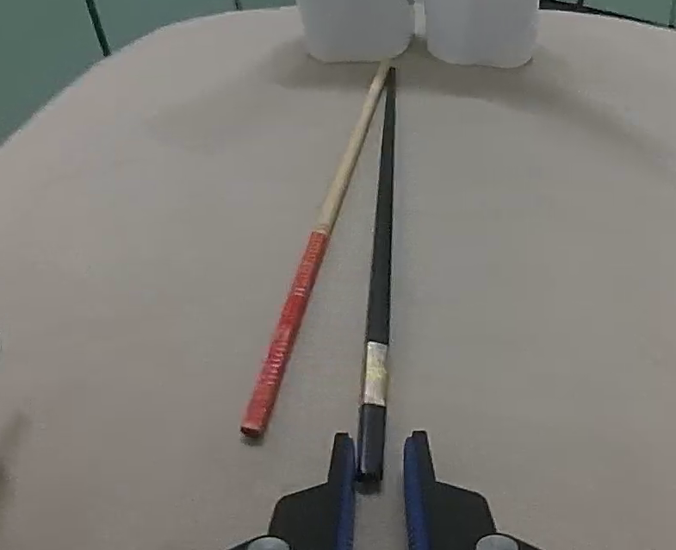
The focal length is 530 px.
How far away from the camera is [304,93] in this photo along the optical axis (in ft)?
0.947

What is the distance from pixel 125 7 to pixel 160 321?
1477 mm

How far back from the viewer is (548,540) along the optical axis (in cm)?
10.7

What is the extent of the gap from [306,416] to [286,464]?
1.5 cm

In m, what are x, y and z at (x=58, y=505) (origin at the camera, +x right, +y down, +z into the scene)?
(-0.086, 0.067, 0.133)

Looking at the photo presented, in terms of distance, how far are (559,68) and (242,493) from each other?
0.932 ft

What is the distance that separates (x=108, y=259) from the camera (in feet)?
0.689

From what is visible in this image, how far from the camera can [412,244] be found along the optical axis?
187mm

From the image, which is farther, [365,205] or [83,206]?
[83,206]

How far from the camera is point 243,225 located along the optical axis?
0.688 ft

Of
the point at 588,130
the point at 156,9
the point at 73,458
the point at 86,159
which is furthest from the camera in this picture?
the point at 156,9

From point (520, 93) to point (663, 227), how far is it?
0.388 ft

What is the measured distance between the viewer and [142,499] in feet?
0.431

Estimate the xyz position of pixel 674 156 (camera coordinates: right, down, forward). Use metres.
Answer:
(0.156, -0.059, 0.207)

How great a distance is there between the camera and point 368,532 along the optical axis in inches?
4.63

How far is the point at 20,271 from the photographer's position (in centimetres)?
21.8

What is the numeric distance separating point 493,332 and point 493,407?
0.026 meters

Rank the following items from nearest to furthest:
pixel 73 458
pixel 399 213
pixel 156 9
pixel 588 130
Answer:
pixel 73 458, pixel 399 213, pixel 588 130, pixel 156 9

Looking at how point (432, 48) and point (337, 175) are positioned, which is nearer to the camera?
point (337, 175)

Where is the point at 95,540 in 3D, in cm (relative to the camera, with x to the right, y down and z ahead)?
(-7.0, 7.2, 12.3)

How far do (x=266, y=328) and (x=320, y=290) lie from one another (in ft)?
0.074

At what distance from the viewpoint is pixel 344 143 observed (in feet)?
0.796

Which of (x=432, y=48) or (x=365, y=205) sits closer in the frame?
(x=365, y=205)
